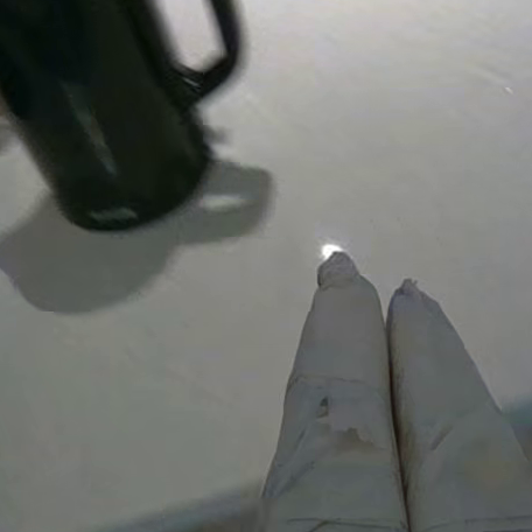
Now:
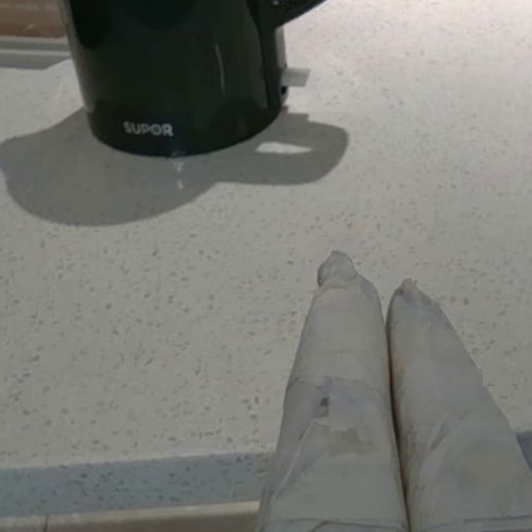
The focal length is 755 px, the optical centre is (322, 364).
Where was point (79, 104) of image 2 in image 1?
[42, 187]
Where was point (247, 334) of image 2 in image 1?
[234, 386]
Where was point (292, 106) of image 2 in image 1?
[216, 155]
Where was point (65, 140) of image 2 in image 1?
[44, 229]
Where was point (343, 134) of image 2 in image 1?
[264, 173]
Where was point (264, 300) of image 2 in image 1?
[239, 354]
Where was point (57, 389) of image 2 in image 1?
[112, 461]
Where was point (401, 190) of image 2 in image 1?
[323, 225]
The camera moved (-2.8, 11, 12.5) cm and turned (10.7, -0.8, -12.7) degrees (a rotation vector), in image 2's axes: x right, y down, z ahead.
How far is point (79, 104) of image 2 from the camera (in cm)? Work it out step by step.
Match in image 1: (42, 187)
Lens distortion: small
Without the rotation = (42, 187) rotated by (-10.7, 0.8, 12.7) degrees = (91, 277)
Shift in y = 277 - 104 = 173 px
Pixels from centre = 277 - 364 = -87 px
Depth = (focal length * move down - pixels from centre * move ahead) / shift = (755 * 11 - (-87) * 12.5) / 173 = (8305 - (-1087.5)) / 173 = 9392.5 / 173 = 54.3 cm
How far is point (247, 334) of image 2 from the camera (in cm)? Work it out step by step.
Match in image 1: (234, 386)
Lens distortion: small
Without the rotation = (234, 386) rotated by (-10.7, 0.8, 12.7) degrees = (224, 509)
Shift in y = 509 - 334 = 175 px
Pixels from centre = 509 - 364 = 145 px
Depth = (focal length * move down - pixels from centre * move ahead) / shift = (755 * 11 - 145 * 12.5) / 175 = (8305 - 1812.5) / 175 = 6492.5 / 175 = 37.1 cm
